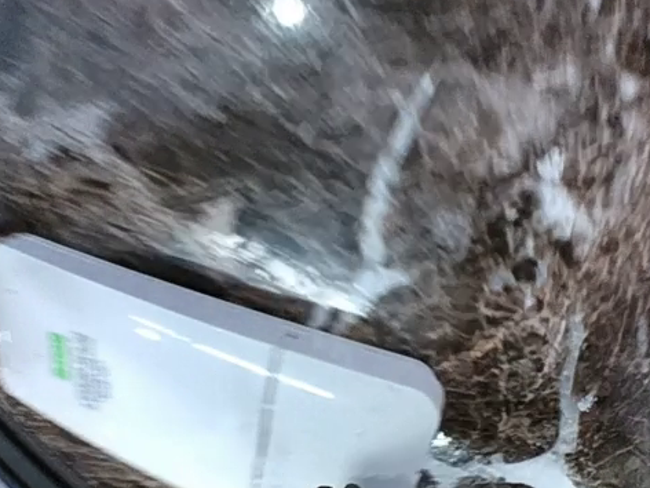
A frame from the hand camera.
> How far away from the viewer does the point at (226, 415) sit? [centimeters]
10.3 centimeters
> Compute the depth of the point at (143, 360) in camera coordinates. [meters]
0.108 meters
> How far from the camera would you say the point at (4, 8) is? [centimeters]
12.8 centimeters
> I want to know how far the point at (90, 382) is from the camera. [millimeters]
115 millimeters
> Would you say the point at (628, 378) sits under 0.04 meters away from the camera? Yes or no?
no
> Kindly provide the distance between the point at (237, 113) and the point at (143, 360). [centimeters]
6.4 centimeters
